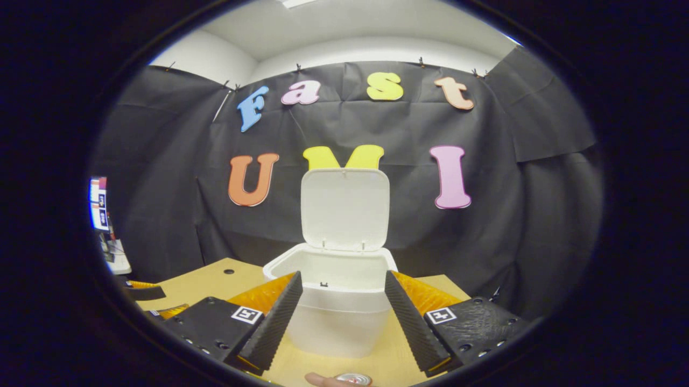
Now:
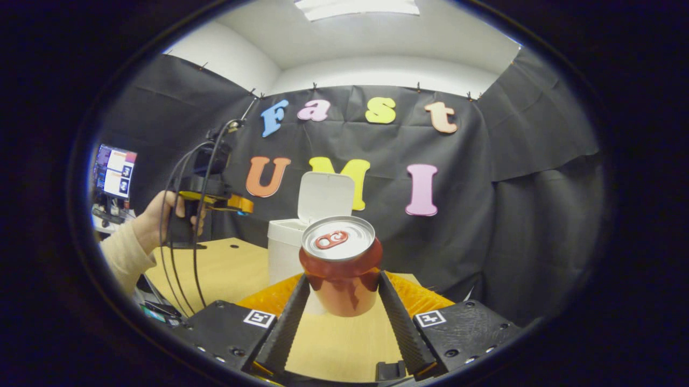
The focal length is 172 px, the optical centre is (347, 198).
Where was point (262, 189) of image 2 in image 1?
[248, 196]
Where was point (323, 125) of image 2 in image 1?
[315, 108]
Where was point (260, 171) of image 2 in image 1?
[243, 173]
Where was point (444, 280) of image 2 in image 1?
[479, 276]
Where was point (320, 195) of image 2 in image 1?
[334, 199]
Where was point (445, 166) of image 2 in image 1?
[471, 148]
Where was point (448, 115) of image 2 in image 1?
[461, 90]
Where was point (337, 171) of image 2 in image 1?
[341, 162]
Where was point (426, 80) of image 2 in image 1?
[427, 57]
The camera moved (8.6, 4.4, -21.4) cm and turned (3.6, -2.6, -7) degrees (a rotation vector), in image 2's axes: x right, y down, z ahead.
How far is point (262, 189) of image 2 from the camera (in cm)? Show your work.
In image 1: (248, 196)
Lens distortion: too large to triangulate
Depth ≈ 100.4 cm
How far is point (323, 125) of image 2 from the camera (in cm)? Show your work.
In image 1: (315, 108)
Lens distortion: too large to triangulate
Depth ≈ 101.4 cm
